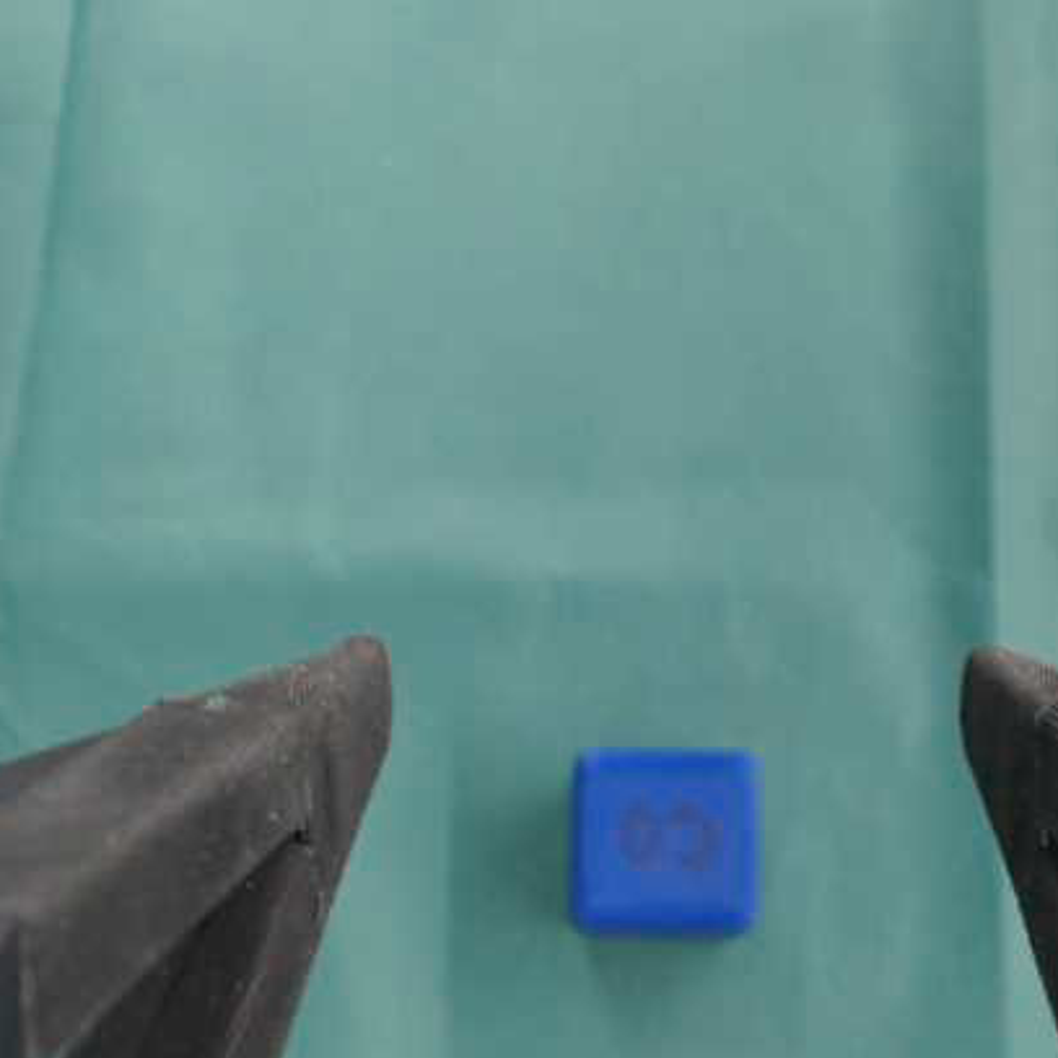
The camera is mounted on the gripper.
**What depth does the camera see the blue block at 670,841 at in inches? Leave out the unit.**
13.7

**need width of the blue block at 670,841
Report lengths in inches. Leave out the unit.**
1.6

